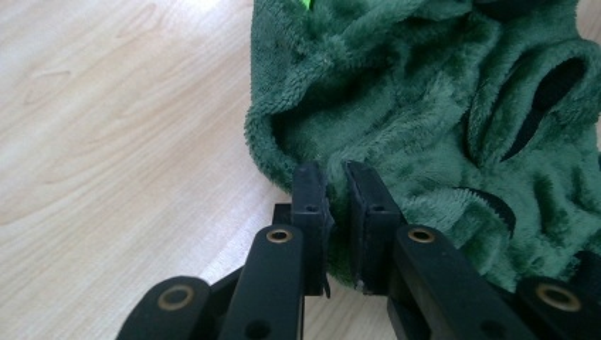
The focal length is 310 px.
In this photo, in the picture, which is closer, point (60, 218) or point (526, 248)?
point (526, 248)

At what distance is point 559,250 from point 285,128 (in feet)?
0.462

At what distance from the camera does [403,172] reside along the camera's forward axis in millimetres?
108

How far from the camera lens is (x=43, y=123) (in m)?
0.184

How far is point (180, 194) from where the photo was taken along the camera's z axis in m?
0.173

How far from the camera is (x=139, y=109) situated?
0.622ft

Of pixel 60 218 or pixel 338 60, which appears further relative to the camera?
pixel 60 218

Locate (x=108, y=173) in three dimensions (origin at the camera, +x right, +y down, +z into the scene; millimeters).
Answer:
(-110, 2, 175)

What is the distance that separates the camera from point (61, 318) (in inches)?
5.88

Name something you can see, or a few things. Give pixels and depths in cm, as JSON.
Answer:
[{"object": "green garment", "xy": [425, 121], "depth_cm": 11.0}]

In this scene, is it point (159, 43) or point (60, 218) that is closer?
point (60, 218)

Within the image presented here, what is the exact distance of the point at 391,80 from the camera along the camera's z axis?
12.1 cm

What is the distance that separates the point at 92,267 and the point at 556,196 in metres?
0.233

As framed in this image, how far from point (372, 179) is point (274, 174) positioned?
3.5cm

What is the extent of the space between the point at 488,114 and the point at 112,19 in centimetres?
24.0

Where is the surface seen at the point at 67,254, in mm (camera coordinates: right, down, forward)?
(-122, 44, 159)

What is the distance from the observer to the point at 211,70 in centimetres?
20.2

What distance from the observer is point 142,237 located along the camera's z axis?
16.4 centimetres
